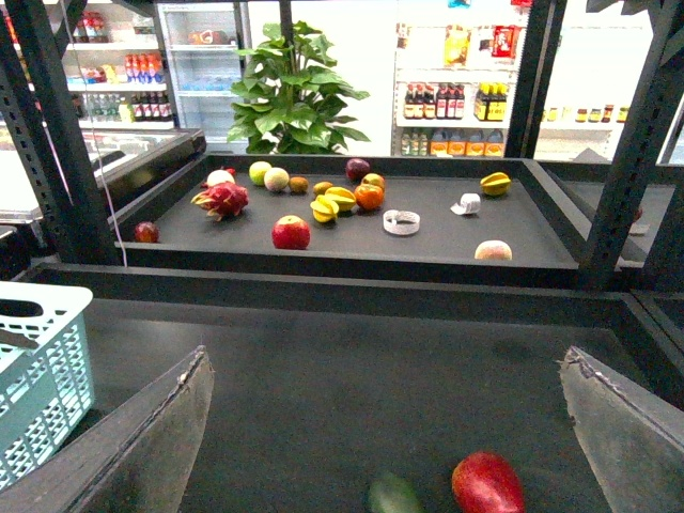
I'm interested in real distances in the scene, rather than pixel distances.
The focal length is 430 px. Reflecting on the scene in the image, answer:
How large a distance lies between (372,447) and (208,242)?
27.91 inches

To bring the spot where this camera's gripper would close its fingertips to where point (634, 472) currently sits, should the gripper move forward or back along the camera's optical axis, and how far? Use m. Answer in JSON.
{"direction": "back", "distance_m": 0.024}

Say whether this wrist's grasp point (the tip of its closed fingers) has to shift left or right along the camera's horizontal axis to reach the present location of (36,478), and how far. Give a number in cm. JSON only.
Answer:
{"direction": "left", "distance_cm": 5.2}

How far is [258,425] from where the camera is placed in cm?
63.0

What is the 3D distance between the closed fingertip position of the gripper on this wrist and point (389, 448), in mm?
549

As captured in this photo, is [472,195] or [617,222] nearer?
[617,222]

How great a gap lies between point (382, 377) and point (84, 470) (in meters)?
0.668

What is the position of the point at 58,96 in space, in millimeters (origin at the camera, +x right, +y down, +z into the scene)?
(-528, -306, 782)

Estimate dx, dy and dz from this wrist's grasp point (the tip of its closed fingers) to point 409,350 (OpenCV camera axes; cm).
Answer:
(11.2, 13.5, 65.8)

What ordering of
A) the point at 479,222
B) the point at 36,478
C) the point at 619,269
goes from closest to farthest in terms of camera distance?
the point at 36,478 < the point at 619,269 < the point at 479,222

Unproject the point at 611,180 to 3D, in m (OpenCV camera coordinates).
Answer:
(0.464, -0.140, 0.727)

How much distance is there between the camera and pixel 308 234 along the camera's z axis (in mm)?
1066

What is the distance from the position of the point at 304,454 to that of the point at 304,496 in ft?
0.193

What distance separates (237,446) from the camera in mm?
602

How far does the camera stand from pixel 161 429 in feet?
0.261

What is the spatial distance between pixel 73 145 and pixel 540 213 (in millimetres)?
1170

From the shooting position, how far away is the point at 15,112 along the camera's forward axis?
758mm

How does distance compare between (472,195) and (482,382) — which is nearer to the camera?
(482,382)

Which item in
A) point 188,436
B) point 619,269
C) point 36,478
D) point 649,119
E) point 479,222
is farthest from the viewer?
point 479,222

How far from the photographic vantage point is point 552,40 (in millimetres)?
1472

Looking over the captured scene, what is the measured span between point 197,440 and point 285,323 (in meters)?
0.738

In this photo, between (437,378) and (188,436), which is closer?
(188,436)

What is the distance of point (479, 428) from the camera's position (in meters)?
0.616

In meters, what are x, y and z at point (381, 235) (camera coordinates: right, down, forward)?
(0.101, -0.068, 1.121)

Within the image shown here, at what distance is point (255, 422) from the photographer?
24.96 inches

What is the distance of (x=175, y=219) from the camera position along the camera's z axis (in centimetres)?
121.8

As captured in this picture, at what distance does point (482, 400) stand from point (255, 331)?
0.416 m
